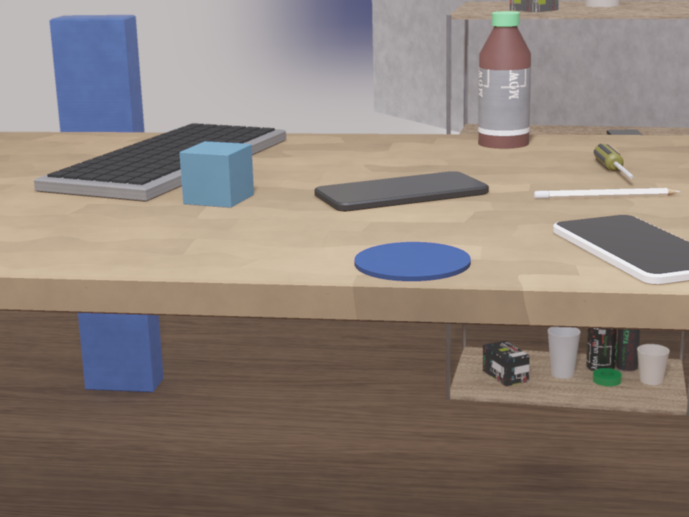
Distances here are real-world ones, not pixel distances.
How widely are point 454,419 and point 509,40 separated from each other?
5.039 feet

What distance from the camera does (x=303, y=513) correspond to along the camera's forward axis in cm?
228.5

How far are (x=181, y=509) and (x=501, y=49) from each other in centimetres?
136.5

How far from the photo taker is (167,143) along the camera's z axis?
1.29 m

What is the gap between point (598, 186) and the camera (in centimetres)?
111.8

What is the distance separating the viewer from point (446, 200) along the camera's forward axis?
1.08 m

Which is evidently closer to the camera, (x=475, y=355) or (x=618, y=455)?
(x=618, y=455)

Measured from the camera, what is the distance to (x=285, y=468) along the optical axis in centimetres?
246.5

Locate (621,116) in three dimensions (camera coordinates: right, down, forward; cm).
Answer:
(117.7, -60.2, 492.4)

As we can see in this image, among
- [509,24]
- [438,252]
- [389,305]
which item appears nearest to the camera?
[389,305]

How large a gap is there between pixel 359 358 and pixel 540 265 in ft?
7.13

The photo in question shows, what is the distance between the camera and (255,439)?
2.60 m

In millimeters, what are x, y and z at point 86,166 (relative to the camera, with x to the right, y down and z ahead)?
(-263, -94, 1182)

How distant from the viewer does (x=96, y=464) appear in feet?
8.22

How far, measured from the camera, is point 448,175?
1.14 meters

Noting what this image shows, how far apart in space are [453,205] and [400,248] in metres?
0.15

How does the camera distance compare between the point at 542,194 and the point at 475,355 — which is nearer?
the point at 542,194
